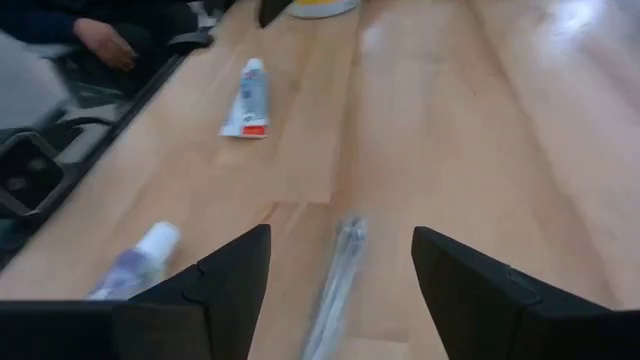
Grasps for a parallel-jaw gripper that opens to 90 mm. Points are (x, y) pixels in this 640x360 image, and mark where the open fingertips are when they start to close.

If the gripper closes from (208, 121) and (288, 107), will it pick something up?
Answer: Yes

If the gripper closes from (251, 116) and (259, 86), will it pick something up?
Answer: No

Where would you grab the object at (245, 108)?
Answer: [[230, 100], [281, 99]]

